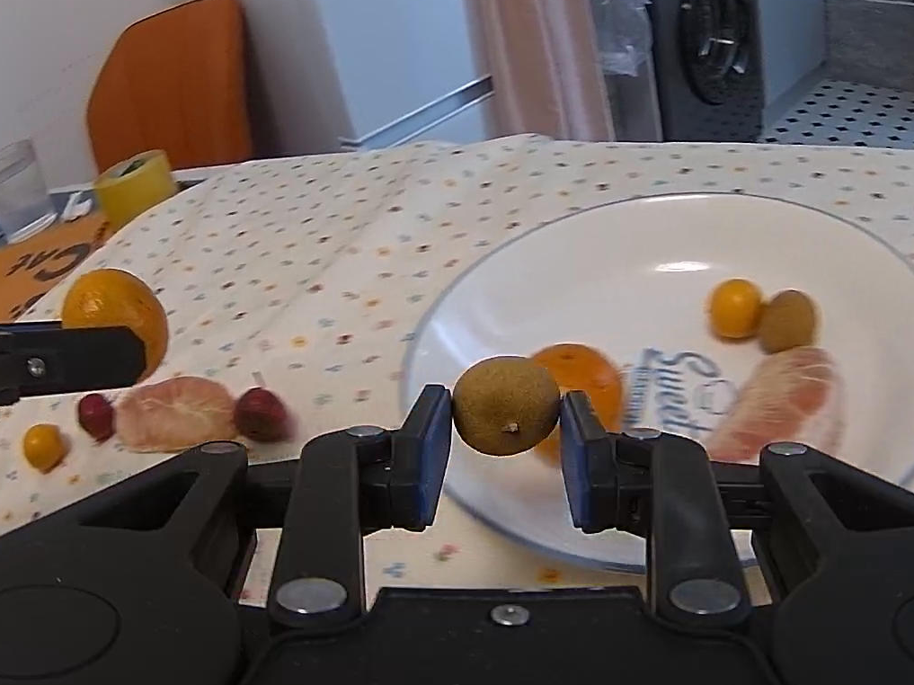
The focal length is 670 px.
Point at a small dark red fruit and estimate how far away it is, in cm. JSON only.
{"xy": [93, 413], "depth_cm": 29.2}
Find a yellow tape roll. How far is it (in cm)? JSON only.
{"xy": [138, 182], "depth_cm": 54.9}
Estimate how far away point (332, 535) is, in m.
0.067
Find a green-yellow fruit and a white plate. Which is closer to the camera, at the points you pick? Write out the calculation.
Green-yellow fruit: at (502, 401), depth ≈ 13.0 cm
White plate: at (617, 279), depth ≈ 31.1 cm
Compare the depths: 13.0 < 31.1
Closer to the camera: green-yellow fruit
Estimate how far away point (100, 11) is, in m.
1.156
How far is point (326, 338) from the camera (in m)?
0.346
